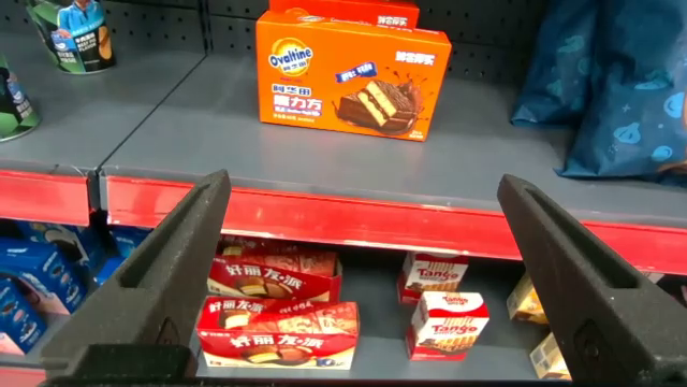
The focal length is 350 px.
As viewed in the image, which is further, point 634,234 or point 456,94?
point 456,94

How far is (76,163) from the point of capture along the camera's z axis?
278mm

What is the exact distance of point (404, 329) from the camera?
0.608 metres

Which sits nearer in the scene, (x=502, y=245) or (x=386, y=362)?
(x=502, y=245)

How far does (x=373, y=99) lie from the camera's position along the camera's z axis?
1.150 feet

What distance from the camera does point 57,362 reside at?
60 mm

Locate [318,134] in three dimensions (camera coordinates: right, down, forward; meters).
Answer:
(-0.024, -0.059, 0.362)

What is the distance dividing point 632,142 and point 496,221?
0.136 metres

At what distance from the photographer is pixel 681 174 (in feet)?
1.058

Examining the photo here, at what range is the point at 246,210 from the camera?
300 mm

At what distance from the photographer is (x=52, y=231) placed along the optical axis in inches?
22.89

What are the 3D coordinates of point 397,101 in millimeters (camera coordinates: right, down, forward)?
(56, -91, 352)

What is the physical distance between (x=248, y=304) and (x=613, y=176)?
47.2cm

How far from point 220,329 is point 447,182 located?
0.363m

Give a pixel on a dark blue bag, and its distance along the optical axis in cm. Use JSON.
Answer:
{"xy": [617, 75], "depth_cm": 32.0}

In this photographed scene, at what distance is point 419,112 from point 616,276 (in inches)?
11.56

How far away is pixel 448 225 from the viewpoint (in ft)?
1.010

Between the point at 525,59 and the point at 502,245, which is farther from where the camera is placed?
the point at 525,59
